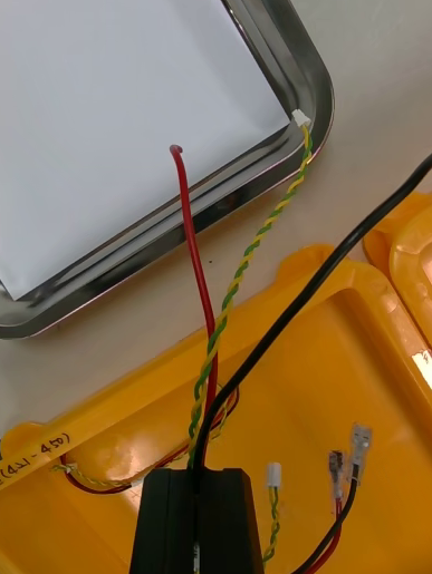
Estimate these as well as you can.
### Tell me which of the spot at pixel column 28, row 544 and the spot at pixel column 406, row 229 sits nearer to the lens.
The spot at pixel column 406, row 229.

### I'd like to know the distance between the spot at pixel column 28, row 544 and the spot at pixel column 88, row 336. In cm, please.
15.0 cm.

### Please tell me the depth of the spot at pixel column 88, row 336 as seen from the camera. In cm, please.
30.8 cm.

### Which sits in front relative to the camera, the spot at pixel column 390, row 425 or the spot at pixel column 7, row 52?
The spot at pixel column 7, row 52.

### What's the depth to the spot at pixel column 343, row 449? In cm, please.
33.3 cm.

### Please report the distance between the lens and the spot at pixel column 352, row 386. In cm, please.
31.5 cm.

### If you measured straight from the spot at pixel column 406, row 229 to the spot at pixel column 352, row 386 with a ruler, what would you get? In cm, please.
14.2 cm.

